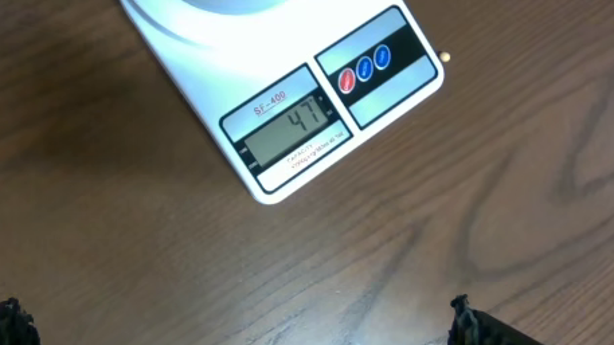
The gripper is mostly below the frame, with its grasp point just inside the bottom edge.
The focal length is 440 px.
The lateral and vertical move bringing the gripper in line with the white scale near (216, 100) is 1.7 cm to the left and 0.0 cm up.
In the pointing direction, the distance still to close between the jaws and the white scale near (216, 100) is 18.6 cm.
